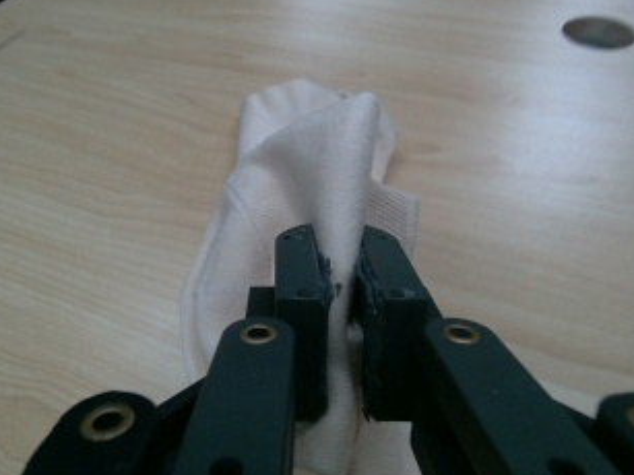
Camera distance of the spot at pixel (x=141, y=139)? Reply in plain English. I'd estimate 0.293 m.
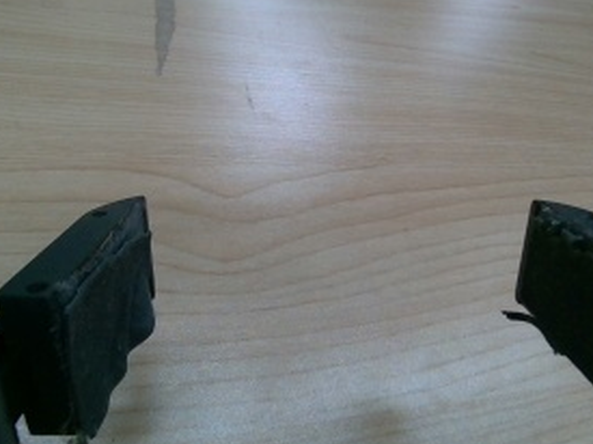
Camera distance of the spot at pixel (x=408, y=432)? Reply in plain English. I'd estimate 0.114 m.
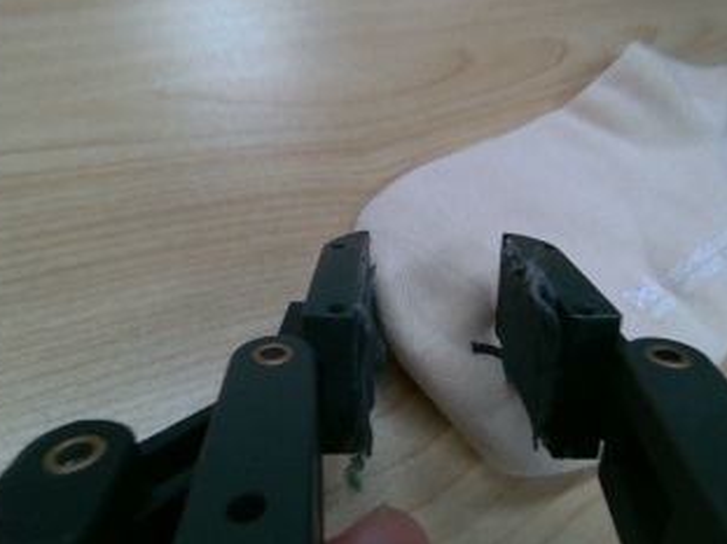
Camera distance of the spot at pixel (x=104, y=17)? Reply in plain English. I'd estimate 0.145 m.
